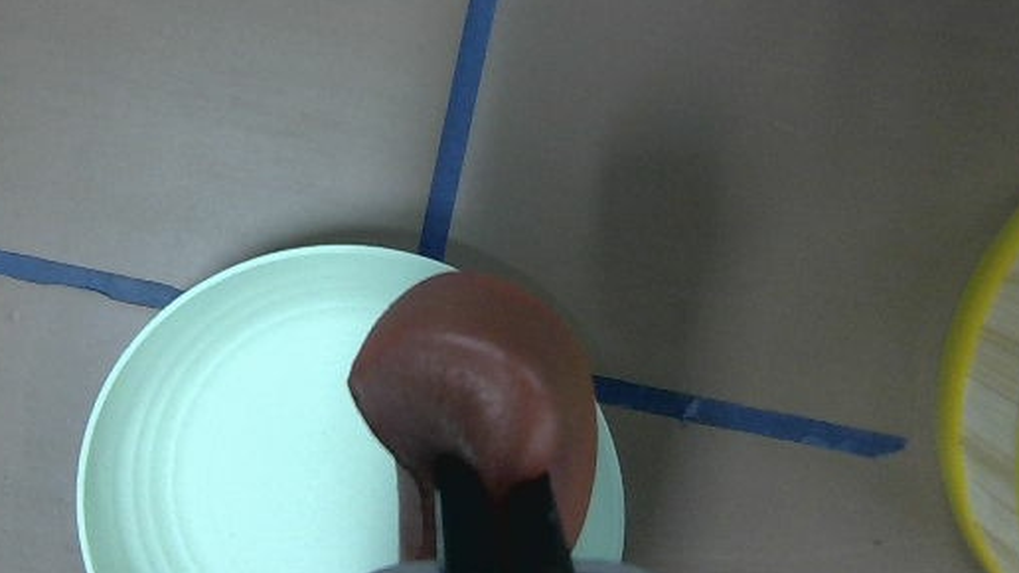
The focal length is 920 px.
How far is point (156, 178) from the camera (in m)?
0.355
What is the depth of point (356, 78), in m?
0.349
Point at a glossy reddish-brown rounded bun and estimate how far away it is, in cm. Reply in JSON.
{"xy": [469, 370], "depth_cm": 16.4}
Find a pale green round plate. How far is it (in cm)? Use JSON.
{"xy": [237, 485], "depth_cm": 36.3}
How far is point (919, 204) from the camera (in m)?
0.341
